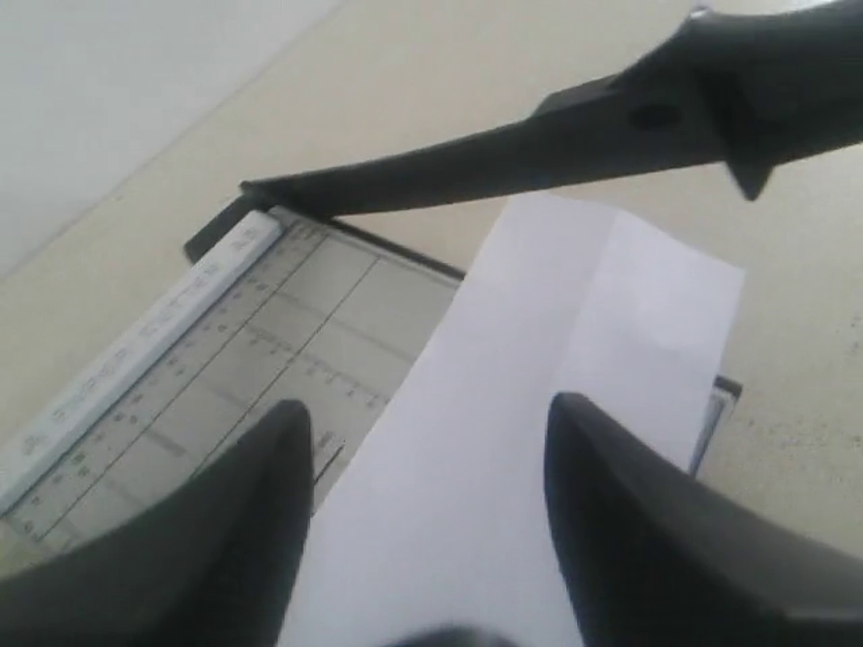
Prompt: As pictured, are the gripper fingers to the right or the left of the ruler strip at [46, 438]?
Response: Right

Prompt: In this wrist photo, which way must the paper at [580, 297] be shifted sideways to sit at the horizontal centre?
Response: Left

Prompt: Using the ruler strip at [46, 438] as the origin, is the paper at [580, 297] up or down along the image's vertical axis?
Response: Up

